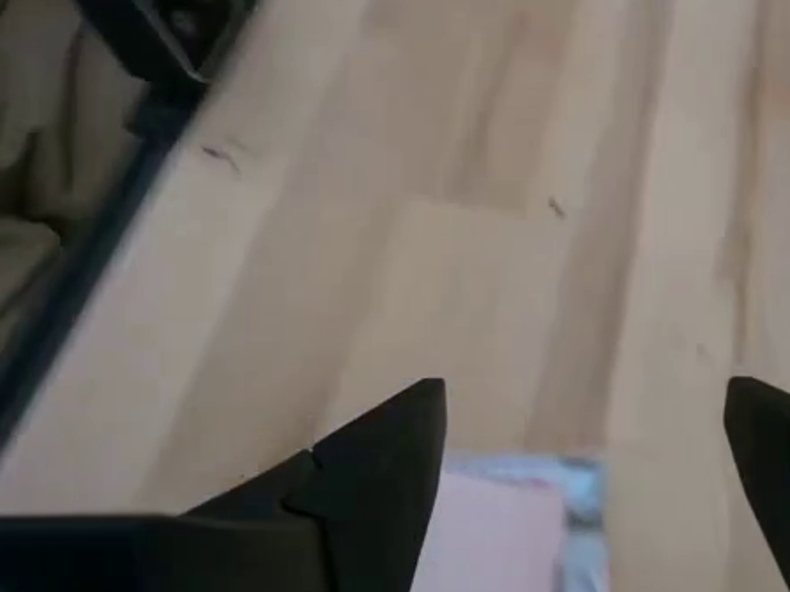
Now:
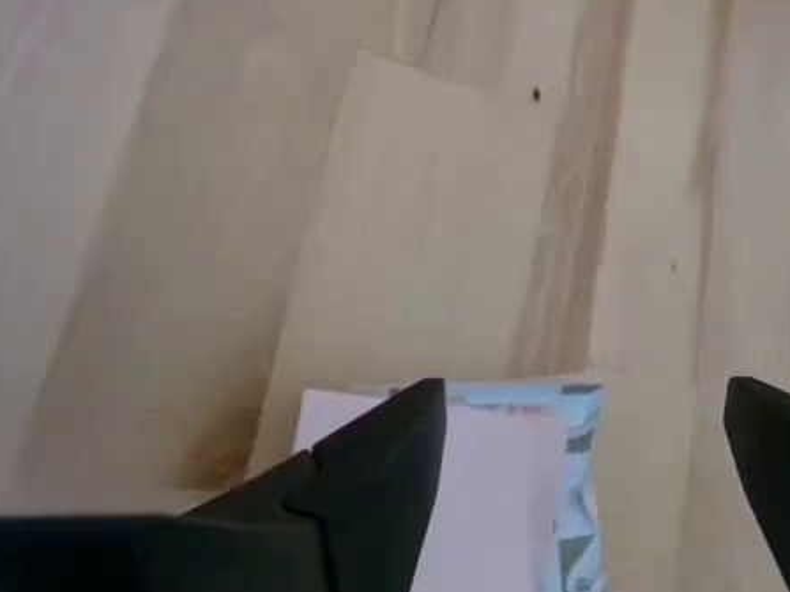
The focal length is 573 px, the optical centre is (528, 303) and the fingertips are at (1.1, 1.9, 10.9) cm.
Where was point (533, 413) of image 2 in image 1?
[531, 484]
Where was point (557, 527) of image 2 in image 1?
out of view
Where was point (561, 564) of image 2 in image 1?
out of view
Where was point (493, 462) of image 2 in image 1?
[488, 527]
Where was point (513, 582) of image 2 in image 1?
out of view
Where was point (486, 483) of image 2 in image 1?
[480, 547]
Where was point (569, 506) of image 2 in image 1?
[580, 590]
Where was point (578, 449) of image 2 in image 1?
[587, 531]
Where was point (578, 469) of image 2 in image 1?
[589, 552]
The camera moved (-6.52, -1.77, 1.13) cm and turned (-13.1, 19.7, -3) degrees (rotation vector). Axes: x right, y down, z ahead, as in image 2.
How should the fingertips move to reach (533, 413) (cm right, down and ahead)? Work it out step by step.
Same point in image 1: (531, 484)
Lens distortion: small
With the camera's turn undone = (531, 484) rotated by (13.1, -19.7, 3) degrees = (324, 347)
Parallax in x = 324 - 533 = -209 px
Pixels from centre = 324 - 528 = -204 px
Depth = (focal length × move right - pixels from centre × move ahead) / parallax = (573 × (-6.52) - (-204) × 1.13) / (-209) = (-3735.96 - (-230.52)) / (-209) = -3505.44 / (-209) = 16.8 cm
Right of the camera = (x - centre x) × depth / focal length = (533 - 528) × 16.8 / 573 = 0.1 cm
Down from the camera = (y - centre y) × depth / focal length = (413 - 303) × 16.8 / 573 = 3.2 cm
Offset = (right, down, depth) - fingertips = (0.1, 3.2, 16.8) - (1.1, 1.9, 10.9) = (-1.0, 1.3, 5.9) cm
Is that point where the fingertips would close? no
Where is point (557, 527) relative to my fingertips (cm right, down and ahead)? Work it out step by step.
Same point in image 1: out of view, so can't triangulate
Depth by eye ≈ 16.7 cm
Right of the camera = (x - centre x) × depth / focal length = (557 - 528) × 16.7 / 573 = 0.8 cm
Down from the camera = (y - centre y) × depth / focal length = (527 - 303) × 16.7 / 573 = 6.5 cm
Offset = (right, down, depth) - fingertips = (0.8, 6.5, 16.7) - (1.1, 1.9, 10.9) = (-0.3, 4.6, 5.8) cm
Is that point where the fingertips would close? no
